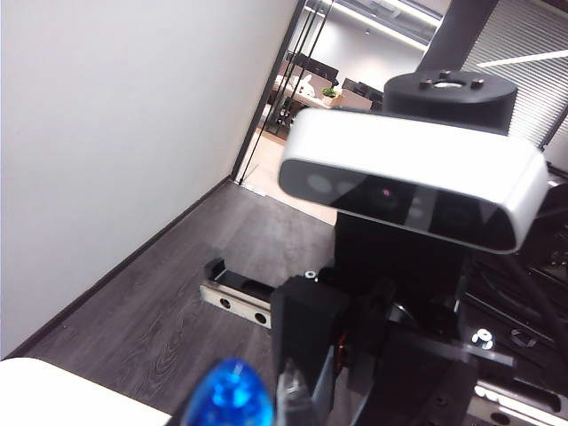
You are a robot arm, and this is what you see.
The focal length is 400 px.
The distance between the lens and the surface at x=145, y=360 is 1.67 m.
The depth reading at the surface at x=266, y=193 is 4.12 m.
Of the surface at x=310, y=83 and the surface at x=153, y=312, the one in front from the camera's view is the surface at x=153, y=312.
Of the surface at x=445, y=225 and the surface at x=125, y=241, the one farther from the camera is the surface at x=125, y=241.
